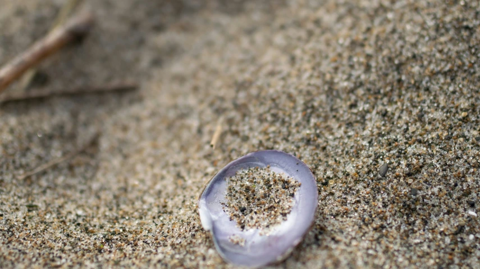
Q: distance from camera to the thin stick near x=59, y=159 in cm?
A: 11.5 cm
Q: Guess how far point x=151, y=128 is from the lens. (in cm)
A: 12.5 cm
Q: I want the one farther from the camera, point x=8, y=184 or point x=197, y=31.
A: point x=197, y=31
Q: I'd like the distance from the camera to point x=309, y=200. (in cm)
A: 8.4 cm
